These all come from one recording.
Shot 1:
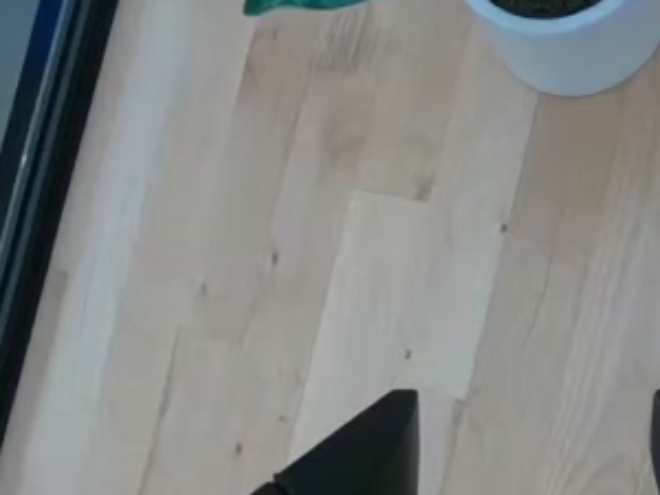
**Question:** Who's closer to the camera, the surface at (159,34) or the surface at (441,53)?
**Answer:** the surface at (441,53)

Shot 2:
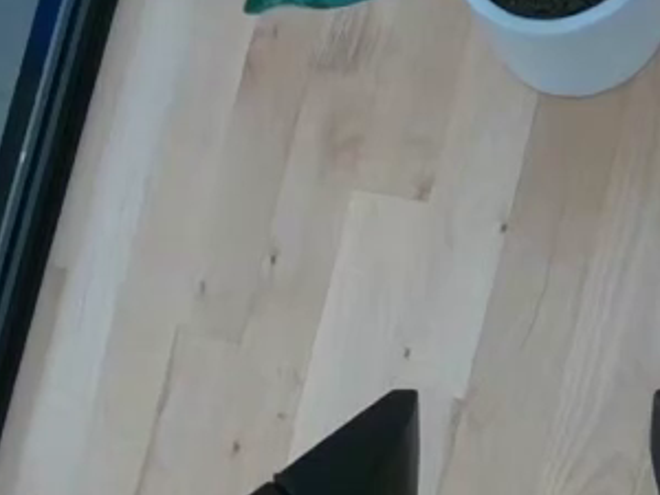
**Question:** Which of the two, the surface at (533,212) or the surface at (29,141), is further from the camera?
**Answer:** the surface at (29,141)

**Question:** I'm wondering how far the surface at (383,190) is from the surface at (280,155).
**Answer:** 7.2 cm

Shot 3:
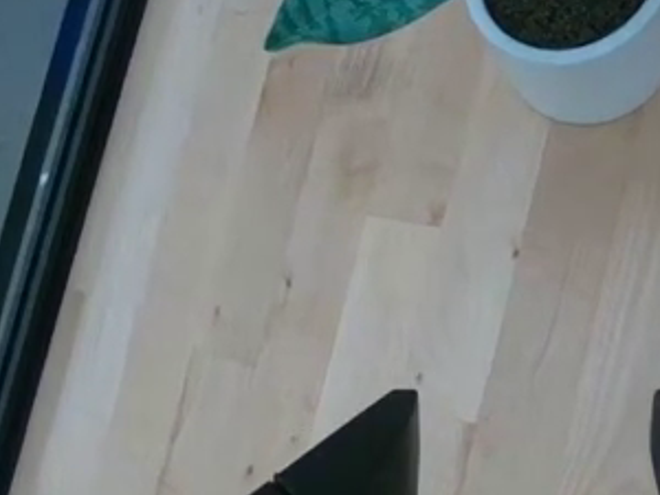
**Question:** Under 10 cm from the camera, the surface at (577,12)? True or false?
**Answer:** false

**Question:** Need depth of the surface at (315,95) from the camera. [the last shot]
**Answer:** 45.2 cm

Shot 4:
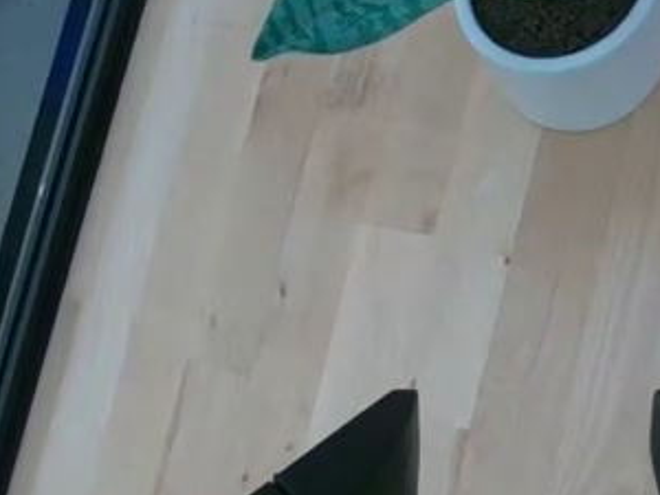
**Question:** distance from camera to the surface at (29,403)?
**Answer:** 51.6 cm

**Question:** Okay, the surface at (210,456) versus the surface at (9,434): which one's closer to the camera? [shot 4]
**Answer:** the surface at (210,456)

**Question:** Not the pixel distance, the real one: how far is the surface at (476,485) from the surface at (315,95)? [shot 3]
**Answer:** 24.9 cm

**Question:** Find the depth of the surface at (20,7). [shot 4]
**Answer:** 203.4 cm

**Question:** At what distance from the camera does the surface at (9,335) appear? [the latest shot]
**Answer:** 51.4 cm

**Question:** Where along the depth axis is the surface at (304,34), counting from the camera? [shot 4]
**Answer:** 20.6 cm

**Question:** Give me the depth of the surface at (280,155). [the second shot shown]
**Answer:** 44.3 cm

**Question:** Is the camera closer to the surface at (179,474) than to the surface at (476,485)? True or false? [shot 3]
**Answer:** false

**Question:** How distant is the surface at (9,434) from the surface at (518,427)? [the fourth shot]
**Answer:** 34.4 cm

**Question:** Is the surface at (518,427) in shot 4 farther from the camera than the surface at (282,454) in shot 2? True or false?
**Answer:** false

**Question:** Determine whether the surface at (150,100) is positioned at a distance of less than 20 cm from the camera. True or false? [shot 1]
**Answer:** false

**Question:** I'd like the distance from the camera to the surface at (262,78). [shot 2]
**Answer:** 45.8 cm

